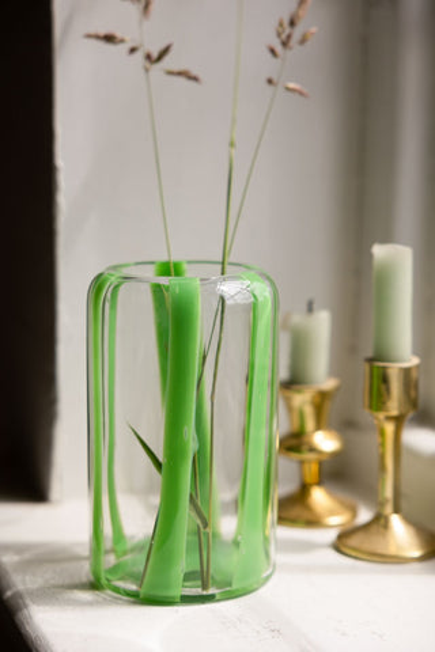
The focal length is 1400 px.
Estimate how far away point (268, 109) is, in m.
0.967
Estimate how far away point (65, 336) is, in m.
0.949
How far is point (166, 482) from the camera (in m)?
0.792
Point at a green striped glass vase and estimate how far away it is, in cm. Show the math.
Location: (182, 431)
Opposite edges: (182, 262), (182, 602)
Span in pixels = 602 - 262 = 340 px
True span ~ 19.8 cm
Depth = focal length * true span / span in pixels = 1400 * 19.8 / 340 = 81.5 cm
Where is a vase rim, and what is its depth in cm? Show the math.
Location: (200, 273)
Opposite edges: (103, 270), (263, 270)
Span in pixels = 263 - 103 = 160 px
True span ~ 9.7 cm
Depth = focal length * true span / span in pixels = 1400 * 9.7 / 160 = 84.9 cm
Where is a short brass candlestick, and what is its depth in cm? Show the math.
Location: (310, 457)
Opposite edges: (307, 385), (316, 526)
Span in pixels = sqrt((316 - 307)**2 + (526 - 385)**2) = 141 px
True span ~ 9.5 cm
Depth = focal length * true span / span in pixels = 1400 * 9.5 / 141 = 94.3 cm
